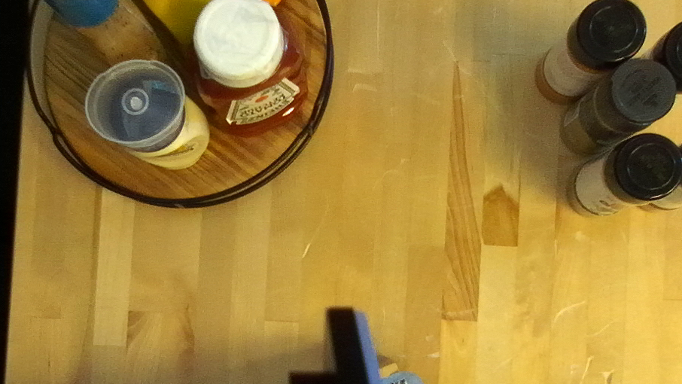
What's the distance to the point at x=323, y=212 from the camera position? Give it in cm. 64.5 centimetres
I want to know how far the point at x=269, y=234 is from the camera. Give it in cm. 64.2 centimetres
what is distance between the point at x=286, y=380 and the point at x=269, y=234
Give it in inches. 4.7 inches
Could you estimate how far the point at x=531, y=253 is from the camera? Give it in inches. 25.3 inches
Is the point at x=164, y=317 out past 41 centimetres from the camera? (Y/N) Y
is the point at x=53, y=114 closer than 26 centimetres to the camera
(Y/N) N
